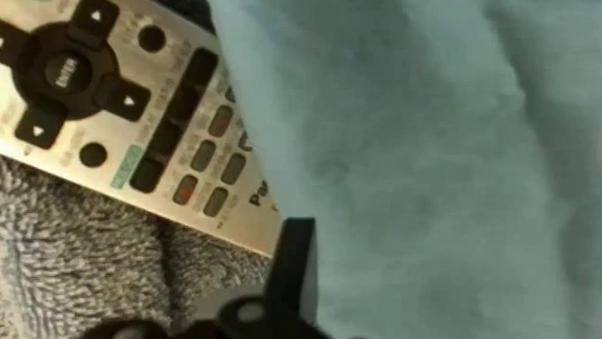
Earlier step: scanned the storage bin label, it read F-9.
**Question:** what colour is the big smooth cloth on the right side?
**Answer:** It's a pale blue-green.

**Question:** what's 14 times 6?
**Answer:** 84

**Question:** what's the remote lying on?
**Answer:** The remote is lying on a fuzzy, towel-like fabric.

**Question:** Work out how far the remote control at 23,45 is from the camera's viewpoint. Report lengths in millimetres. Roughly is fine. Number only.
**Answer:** 165

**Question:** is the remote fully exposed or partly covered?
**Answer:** It's partly covered, with one end hidden.

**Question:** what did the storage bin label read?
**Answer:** F-9

